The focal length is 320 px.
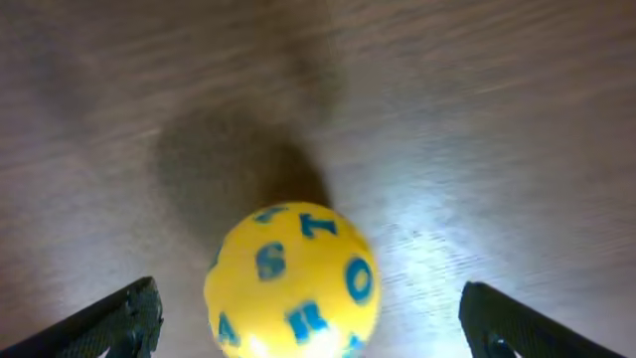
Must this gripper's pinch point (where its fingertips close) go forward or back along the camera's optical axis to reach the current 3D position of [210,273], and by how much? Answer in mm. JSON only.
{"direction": "forward", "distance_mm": 17}

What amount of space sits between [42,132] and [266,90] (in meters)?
0.092

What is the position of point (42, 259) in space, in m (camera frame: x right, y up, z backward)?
(-0.129, -0.038, -0.150)

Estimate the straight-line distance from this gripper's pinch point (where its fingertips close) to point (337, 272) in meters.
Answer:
0.011

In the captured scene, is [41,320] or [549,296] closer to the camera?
[41,320]

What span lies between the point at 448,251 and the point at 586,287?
0.098m

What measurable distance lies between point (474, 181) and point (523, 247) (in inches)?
2.15

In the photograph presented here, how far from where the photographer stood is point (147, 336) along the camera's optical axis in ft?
0.285

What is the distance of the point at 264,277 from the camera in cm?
9.7

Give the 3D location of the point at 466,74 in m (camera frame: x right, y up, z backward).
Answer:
(0.064, 0.044, -0.135)

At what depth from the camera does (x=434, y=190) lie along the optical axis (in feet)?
0.510

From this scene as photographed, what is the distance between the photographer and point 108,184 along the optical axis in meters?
0.139

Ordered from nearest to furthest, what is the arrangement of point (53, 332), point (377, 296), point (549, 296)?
point (53, 332) → point (377, 296) → point (549, 296)

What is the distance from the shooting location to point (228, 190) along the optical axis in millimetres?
145

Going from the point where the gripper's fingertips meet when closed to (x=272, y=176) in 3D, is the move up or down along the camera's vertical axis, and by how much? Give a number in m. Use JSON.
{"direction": "up", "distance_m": 0.035}

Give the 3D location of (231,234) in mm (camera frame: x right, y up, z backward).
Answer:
(-31, -21, -118)

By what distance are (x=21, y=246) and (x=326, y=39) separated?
0.165m

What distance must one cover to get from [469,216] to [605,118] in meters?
0.075

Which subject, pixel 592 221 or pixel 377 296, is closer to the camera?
pixel 377 296

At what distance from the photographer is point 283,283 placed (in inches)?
3.77

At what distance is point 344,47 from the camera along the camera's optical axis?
0.415ft

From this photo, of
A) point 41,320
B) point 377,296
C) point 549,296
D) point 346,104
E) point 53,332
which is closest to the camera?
point 53,332

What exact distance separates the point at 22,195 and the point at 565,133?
0.808ft

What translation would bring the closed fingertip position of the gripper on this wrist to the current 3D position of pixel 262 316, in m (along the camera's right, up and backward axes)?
(-0.015, -0.006, 0.000)

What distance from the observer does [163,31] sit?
11.9 centimetres

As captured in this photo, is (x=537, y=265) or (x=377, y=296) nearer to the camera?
(x=377, y=296)

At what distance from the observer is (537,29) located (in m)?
0.130
